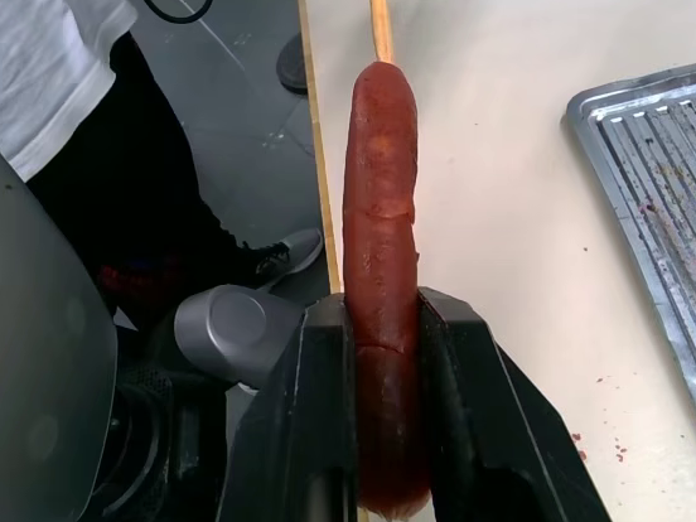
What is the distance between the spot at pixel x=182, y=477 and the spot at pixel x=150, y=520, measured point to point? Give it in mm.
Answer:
roughly 30 millimeters
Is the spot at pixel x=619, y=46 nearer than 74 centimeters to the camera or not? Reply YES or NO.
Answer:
YES
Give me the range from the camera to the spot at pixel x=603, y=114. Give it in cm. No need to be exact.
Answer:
roughly 29 centimeters
